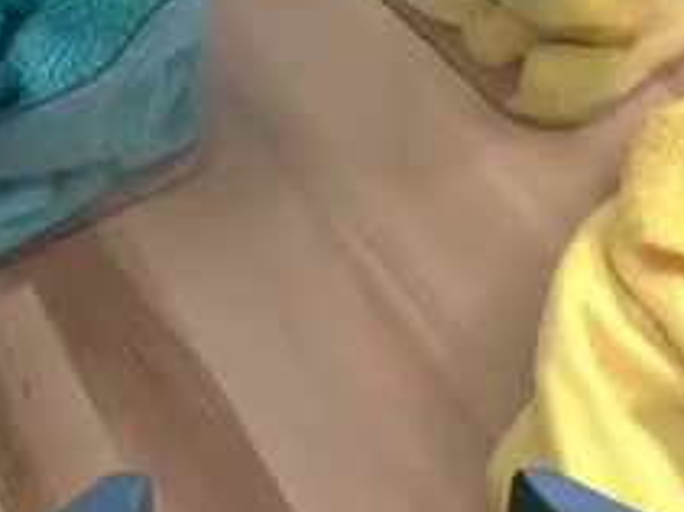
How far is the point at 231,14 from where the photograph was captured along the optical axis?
47.2 centimetres

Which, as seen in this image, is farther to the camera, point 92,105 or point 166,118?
point 166,118

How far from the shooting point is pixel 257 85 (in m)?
0.45

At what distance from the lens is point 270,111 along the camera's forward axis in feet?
1.45

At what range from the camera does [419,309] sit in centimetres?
39.5

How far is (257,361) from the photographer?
0.38 m

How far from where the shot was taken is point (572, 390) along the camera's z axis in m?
0.35

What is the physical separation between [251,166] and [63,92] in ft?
0.32

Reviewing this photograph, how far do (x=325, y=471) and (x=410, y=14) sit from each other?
0.700 feet

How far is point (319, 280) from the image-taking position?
1.314ft

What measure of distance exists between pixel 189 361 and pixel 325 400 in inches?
2.06

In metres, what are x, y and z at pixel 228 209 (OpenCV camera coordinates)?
(-0.046, -0.018, 0.417)

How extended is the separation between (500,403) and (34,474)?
16.7 cm

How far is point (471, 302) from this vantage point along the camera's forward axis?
0.40 meters

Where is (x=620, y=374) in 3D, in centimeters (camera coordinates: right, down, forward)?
(9.3, 4.1, 36.2)

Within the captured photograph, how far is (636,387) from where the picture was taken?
14.26 inches

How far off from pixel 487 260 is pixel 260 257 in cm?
8.6

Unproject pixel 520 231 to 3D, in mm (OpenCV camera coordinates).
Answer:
(67, -9, 413)

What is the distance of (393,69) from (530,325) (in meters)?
0.13
